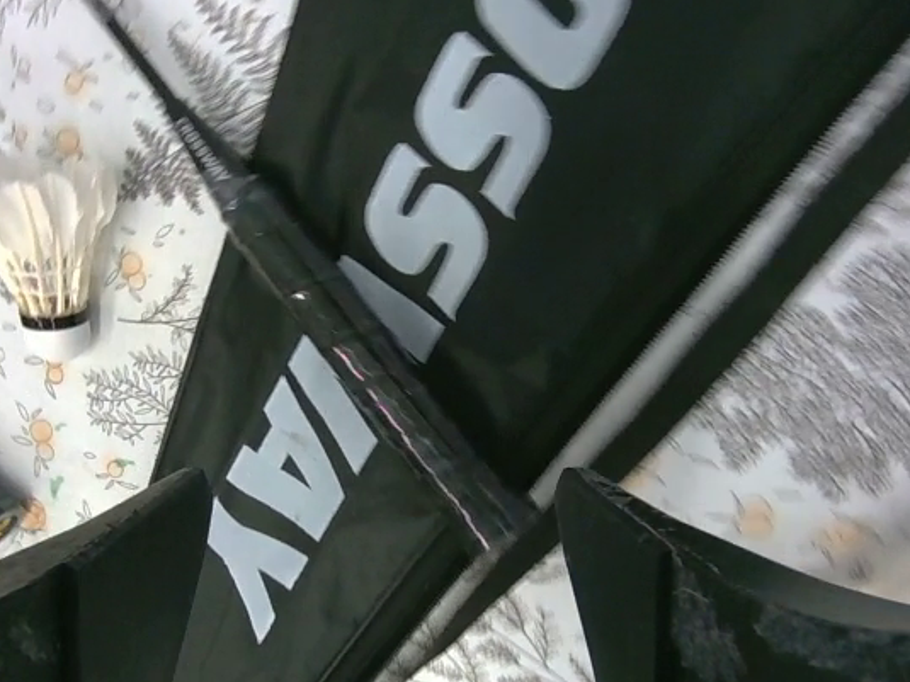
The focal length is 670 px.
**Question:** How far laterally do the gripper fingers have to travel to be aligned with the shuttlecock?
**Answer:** Relative to the jaws, the side-to-side position of the shuttlecock is 12.6 cm left.

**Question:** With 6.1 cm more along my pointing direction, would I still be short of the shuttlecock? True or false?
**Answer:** true

